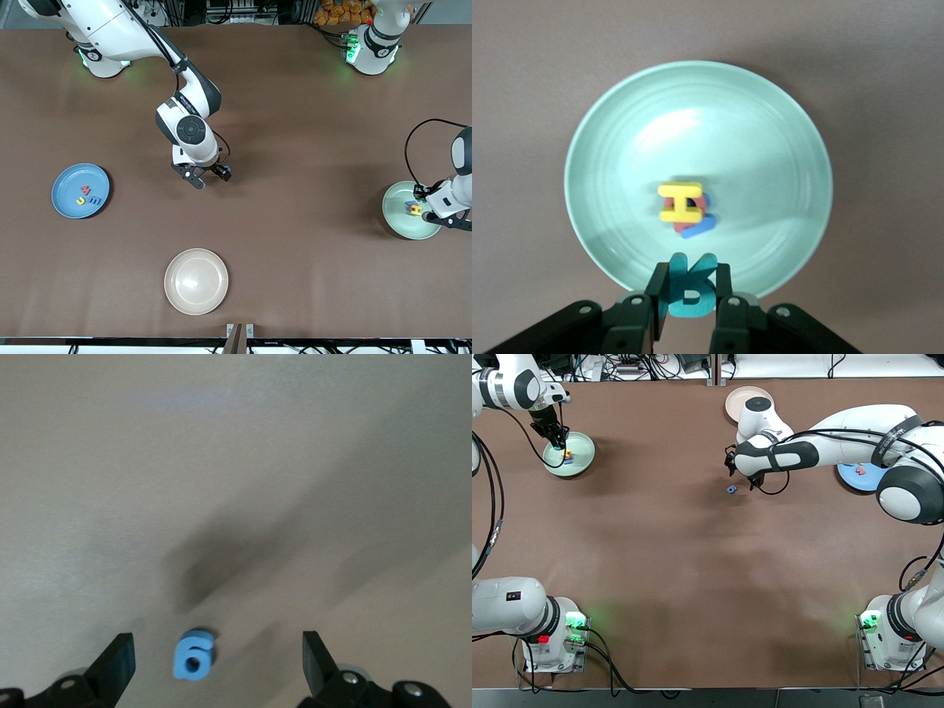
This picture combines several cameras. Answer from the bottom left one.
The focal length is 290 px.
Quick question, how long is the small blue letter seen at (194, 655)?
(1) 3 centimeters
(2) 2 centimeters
1

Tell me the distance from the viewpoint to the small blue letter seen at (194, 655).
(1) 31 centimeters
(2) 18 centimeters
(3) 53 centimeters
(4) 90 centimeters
2

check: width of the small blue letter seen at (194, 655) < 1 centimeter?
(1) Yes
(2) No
2

